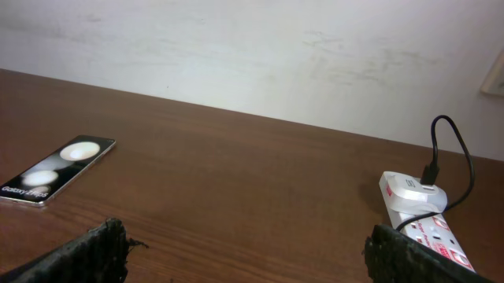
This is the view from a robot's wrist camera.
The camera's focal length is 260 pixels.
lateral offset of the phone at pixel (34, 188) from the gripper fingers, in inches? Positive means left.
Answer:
11
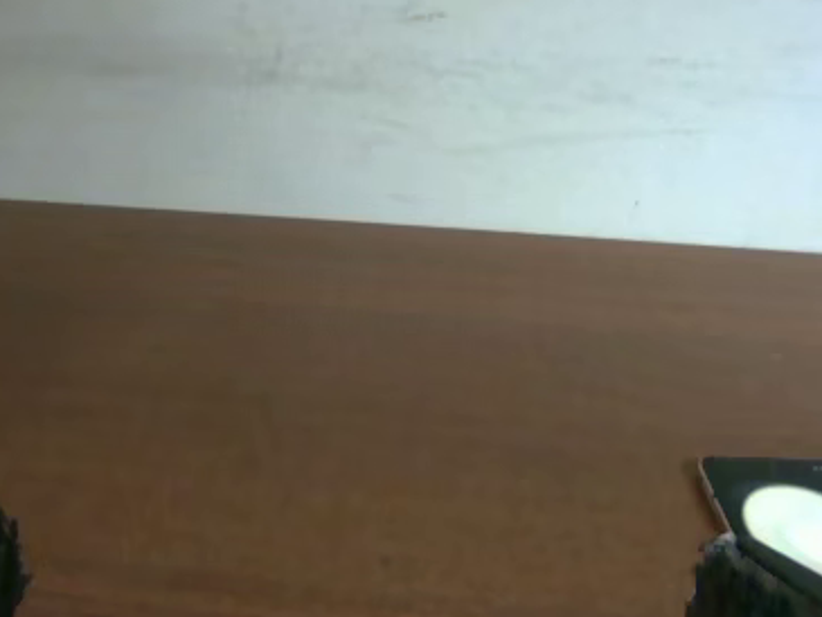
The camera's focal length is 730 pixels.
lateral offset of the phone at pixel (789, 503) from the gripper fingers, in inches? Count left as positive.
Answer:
-8
